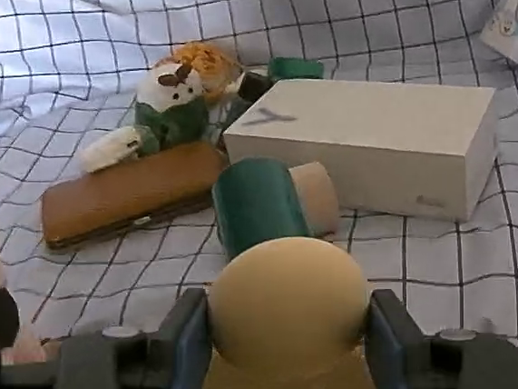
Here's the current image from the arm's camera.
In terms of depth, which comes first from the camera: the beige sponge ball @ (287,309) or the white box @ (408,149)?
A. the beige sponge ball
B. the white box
A
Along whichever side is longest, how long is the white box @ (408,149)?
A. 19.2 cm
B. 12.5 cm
A
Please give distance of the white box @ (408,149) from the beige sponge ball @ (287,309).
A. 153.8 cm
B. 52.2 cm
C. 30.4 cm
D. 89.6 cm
C
